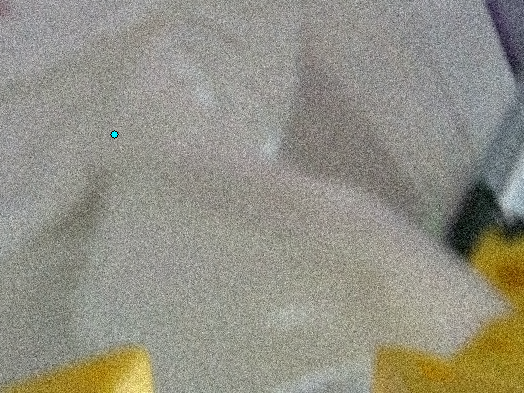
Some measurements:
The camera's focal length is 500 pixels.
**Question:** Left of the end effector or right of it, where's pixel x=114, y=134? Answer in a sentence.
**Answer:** Relative to my fingers, pixel x=114, y=134 is on my left.

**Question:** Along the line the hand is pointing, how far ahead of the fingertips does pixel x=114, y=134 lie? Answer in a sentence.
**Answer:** The gripper's remaining advance to be level with pixel x=114, y=134 is 13.7 centimeters.

